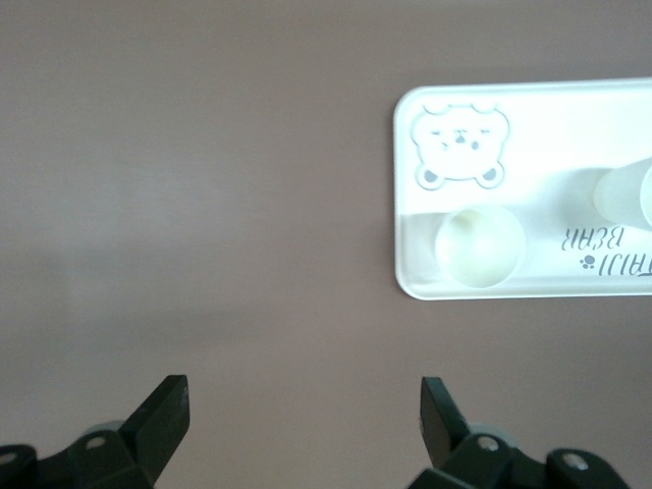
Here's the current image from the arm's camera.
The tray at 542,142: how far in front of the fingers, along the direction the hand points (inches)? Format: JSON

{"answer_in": 10.3}

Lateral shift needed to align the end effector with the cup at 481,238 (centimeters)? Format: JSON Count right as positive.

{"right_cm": 17.4}

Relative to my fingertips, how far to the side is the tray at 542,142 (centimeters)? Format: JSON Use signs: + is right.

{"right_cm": 23.4}

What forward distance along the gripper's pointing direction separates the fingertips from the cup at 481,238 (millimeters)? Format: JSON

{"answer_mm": 266}

